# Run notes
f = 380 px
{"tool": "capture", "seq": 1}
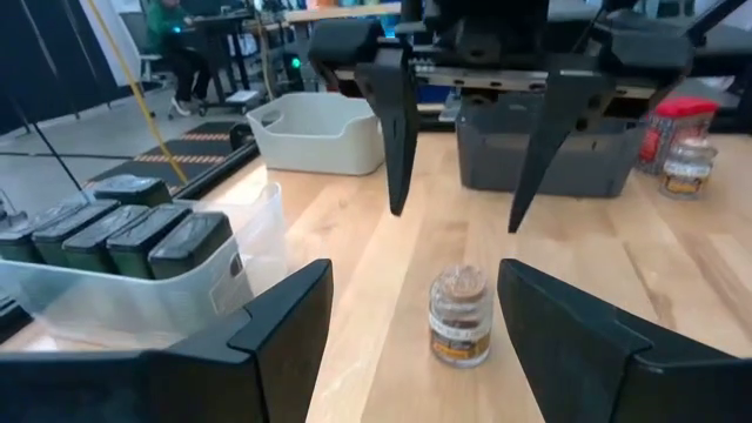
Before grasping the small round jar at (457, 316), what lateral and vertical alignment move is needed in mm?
37 mm right, 81 mm down.
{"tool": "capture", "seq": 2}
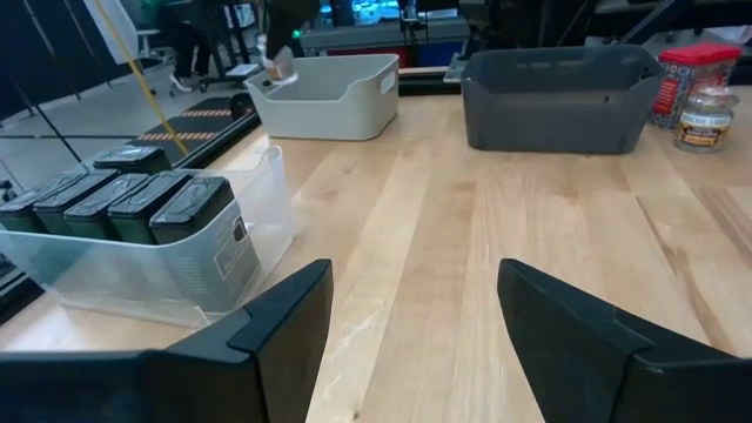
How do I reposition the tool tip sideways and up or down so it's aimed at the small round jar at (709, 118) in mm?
313 mm right, 19 mm up.
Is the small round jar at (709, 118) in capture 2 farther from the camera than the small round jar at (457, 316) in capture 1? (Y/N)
Y.
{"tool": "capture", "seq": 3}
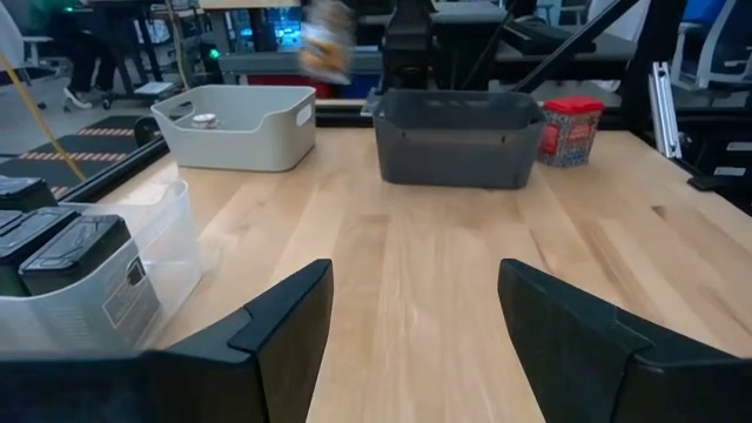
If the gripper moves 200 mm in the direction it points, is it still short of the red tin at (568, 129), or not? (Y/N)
Y.
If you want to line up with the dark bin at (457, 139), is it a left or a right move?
Right.
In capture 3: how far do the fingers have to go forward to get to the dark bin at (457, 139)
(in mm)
Around 328 mm.
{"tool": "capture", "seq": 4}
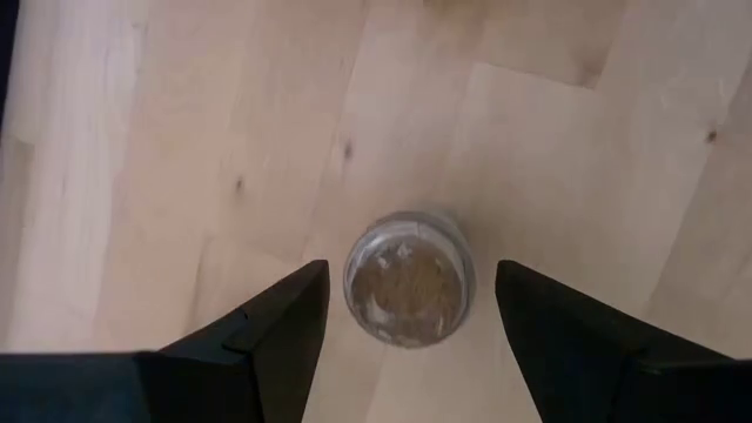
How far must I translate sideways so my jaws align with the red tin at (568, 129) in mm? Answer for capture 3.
224 mm right.
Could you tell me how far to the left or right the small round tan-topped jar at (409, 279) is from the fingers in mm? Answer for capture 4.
1 mm left.
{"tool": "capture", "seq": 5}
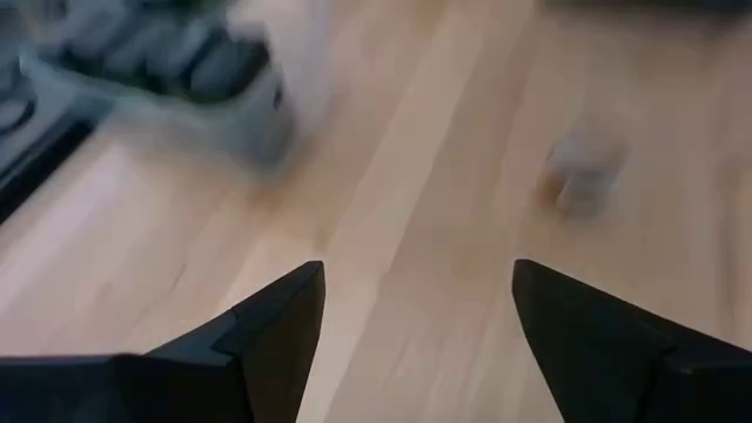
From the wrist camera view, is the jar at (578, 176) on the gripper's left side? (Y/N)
N.
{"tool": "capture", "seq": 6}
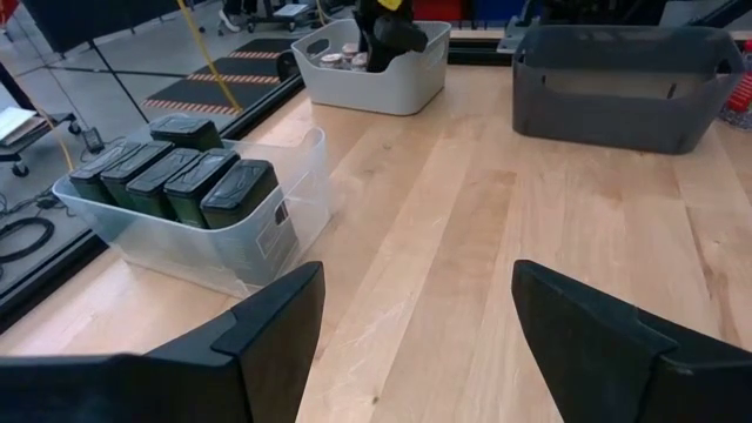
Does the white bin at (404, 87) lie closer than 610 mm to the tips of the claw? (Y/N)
Y.
